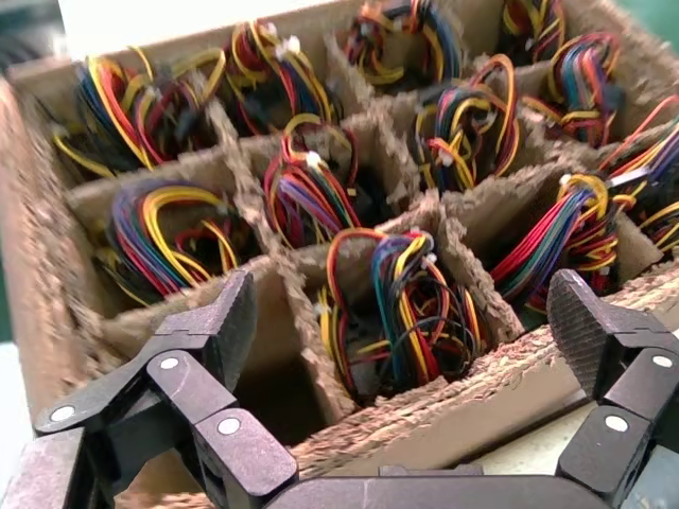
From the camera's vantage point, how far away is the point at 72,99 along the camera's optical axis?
282mm

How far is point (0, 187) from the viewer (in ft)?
0.756

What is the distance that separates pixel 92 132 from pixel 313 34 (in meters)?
0.152

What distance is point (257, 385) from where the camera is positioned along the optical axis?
0.298m

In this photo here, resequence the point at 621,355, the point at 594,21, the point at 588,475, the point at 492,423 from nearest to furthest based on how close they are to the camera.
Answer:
1. the point at 588,475
2. the point at 621,355
3. the point at 492,423
4. the point at 594,21

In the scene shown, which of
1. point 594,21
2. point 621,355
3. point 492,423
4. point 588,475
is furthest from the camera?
point 594,21

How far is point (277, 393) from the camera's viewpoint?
299 mm

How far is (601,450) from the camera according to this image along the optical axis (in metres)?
0.071

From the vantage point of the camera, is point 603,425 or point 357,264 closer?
point 603,425

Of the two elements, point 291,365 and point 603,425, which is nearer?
point 603,425

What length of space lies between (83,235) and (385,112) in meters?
0.184

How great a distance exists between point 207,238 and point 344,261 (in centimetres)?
8.7

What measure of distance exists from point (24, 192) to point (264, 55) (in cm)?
14.2

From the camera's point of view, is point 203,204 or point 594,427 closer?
point 594,427

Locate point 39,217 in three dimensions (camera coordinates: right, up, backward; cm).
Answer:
(-14.1, 1.7, -22.6)

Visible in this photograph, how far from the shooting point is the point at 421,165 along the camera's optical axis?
0.275m

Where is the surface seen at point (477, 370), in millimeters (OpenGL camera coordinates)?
(61, -51, -200)

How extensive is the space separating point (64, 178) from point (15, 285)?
0.080 meters

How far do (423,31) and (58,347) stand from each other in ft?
0.887

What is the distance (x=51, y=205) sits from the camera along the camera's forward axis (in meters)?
0.238

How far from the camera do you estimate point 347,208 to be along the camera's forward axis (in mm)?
225

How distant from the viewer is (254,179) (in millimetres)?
263

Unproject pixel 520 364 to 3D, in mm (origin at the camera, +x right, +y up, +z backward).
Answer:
(81, -49, -201)
